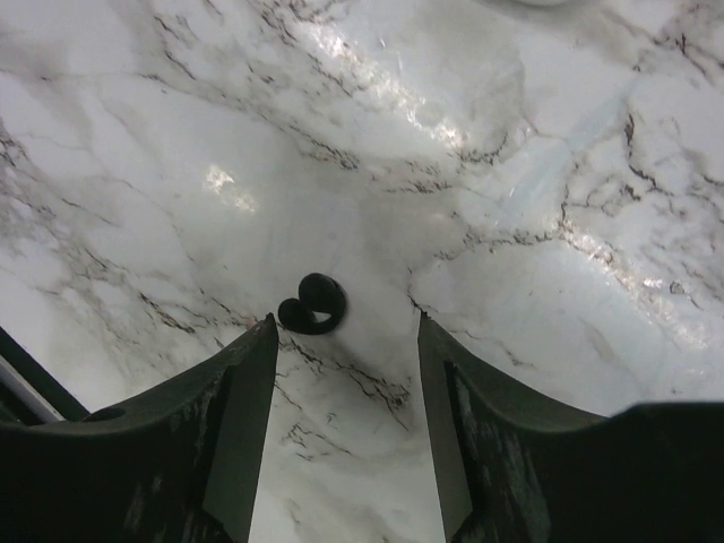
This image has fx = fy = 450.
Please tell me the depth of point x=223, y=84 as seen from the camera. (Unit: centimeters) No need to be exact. About 18 cm.
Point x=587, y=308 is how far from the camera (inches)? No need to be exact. About 6 in.
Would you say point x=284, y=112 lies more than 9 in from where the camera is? No.
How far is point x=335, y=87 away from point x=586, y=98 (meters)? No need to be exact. About 0.09 m.
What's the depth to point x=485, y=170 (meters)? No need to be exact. About 0.16 m.
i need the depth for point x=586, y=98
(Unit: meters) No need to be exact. About 0.15 m.
